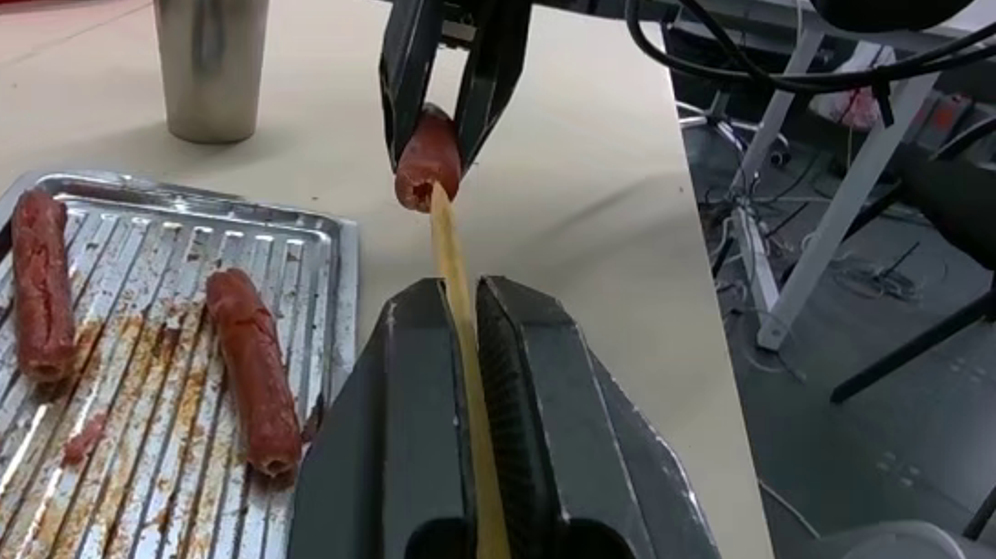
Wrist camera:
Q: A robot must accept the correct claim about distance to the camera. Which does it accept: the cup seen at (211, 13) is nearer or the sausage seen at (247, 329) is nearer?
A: the sausage is nearer
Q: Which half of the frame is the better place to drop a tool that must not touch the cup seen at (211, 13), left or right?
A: right
